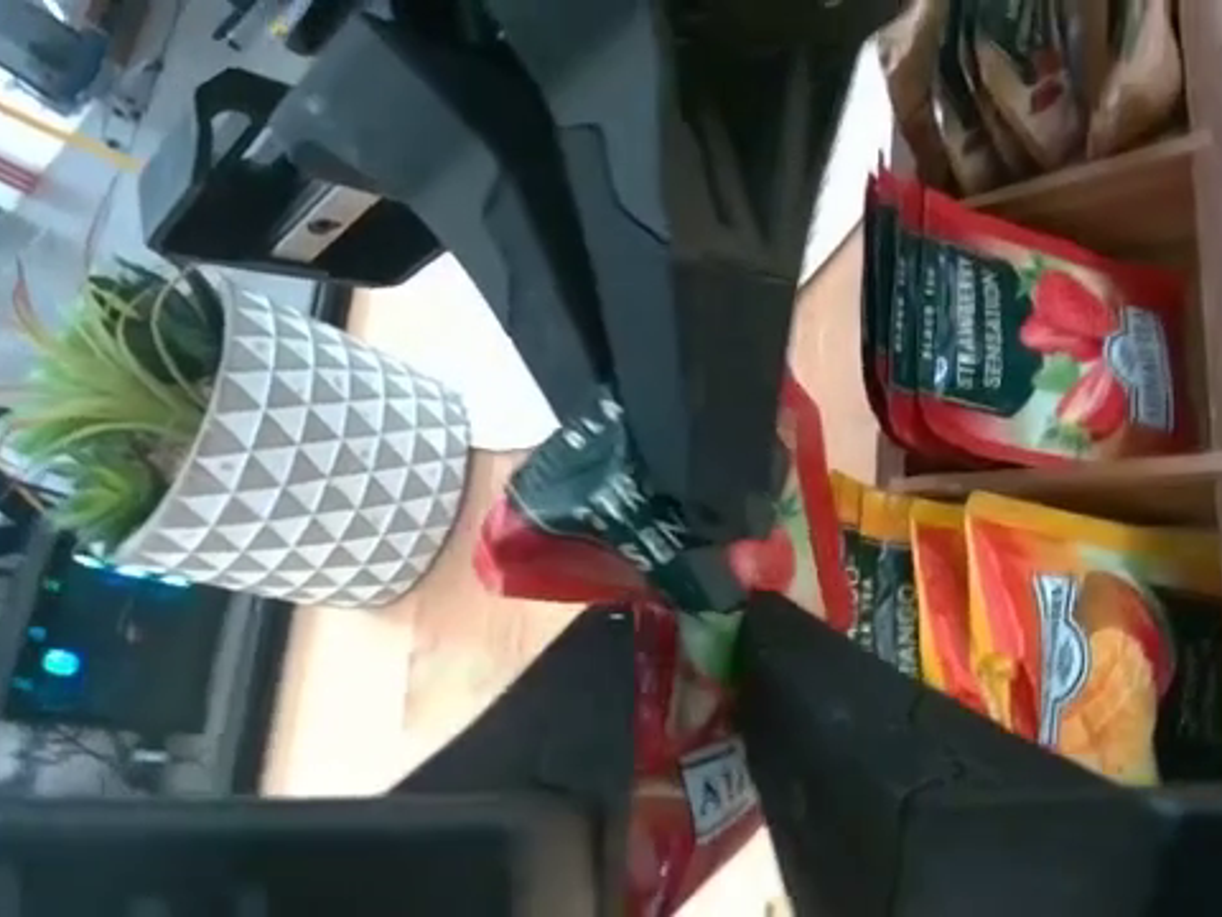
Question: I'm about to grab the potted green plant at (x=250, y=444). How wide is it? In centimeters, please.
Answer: 12.1 cm

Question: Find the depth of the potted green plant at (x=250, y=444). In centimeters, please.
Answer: It's about 31.9 cm away.

